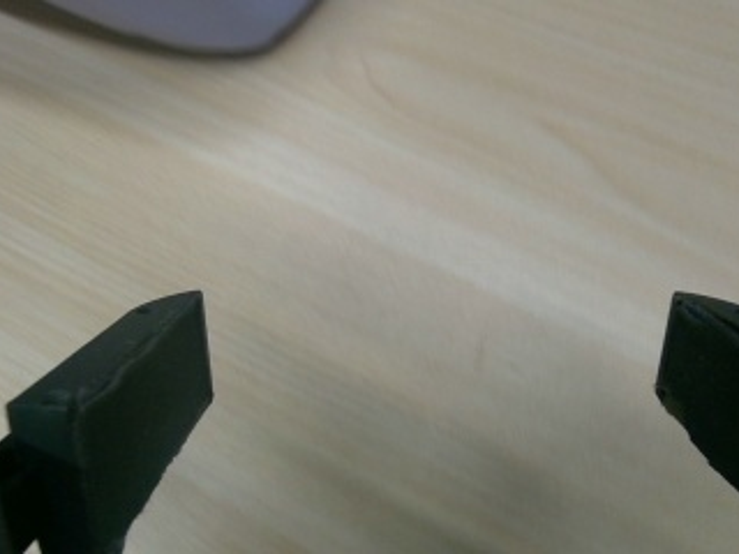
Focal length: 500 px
the point at 329,310 camera depth: 143mm
the point at 109,446 camera depth: 64mm
the point at 668,88 camera depth: 182mm
the point at 527,81 camera depth: 183mm
